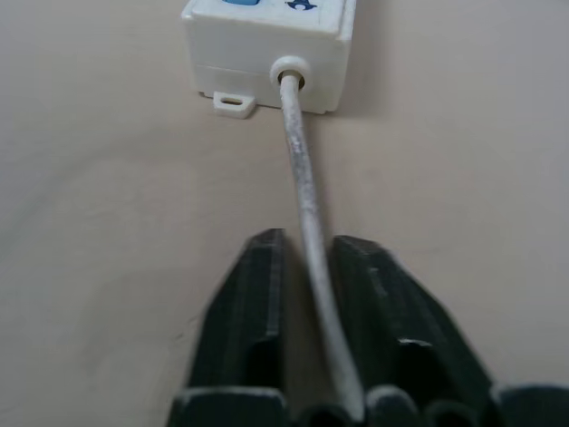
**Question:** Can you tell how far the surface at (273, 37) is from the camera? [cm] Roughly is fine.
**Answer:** Somewhere near 12 centimetres.

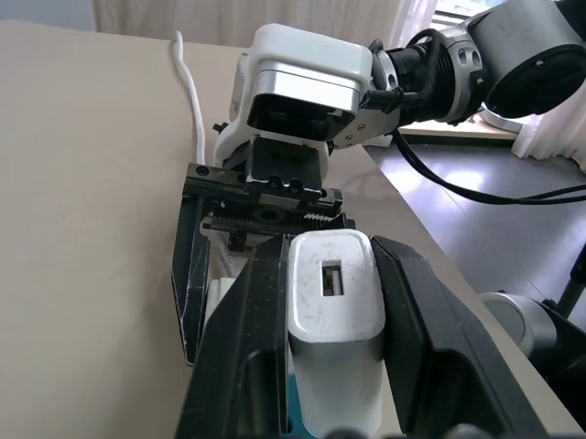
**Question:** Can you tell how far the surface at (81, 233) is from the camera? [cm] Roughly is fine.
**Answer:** Somewhere near 21 centimetres.

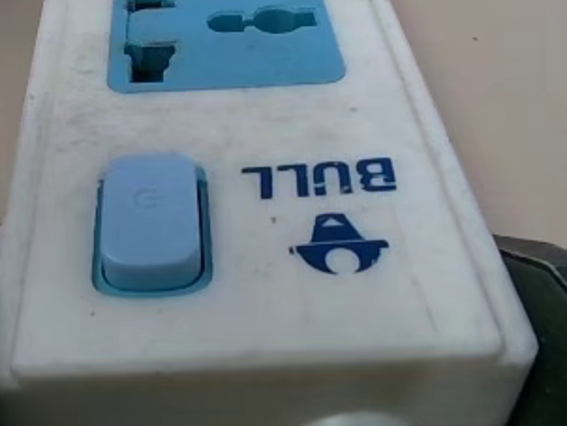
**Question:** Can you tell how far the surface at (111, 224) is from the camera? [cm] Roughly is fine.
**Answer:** Somewhere near 7 centimetres.

